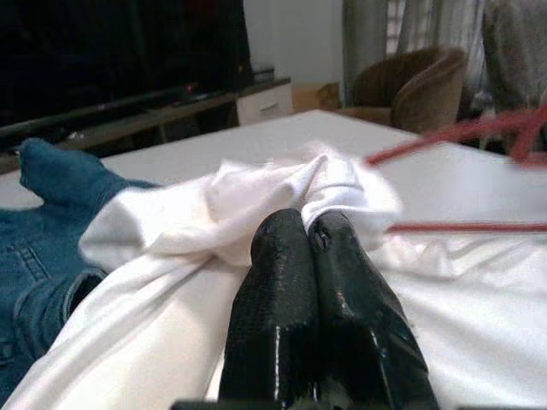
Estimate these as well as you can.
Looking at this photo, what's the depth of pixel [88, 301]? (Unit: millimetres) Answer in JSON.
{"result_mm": 140}
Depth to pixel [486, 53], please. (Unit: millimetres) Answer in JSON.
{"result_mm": 775}
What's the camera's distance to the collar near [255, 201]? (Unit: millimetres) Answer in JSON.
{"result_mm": 126}
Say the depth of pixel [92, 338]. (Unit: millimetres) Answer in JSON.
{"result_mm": 121}
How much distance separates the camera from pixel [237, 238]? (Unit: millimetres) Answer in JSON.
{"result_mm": 126}
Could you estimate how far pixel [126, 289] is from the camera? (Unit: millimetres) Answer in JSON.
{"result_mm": 142}
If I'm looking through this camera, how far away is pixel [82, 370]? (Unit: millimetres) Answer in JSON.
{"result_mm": 115}
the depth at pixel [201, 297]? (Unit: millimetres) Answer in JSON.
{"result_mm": 135}
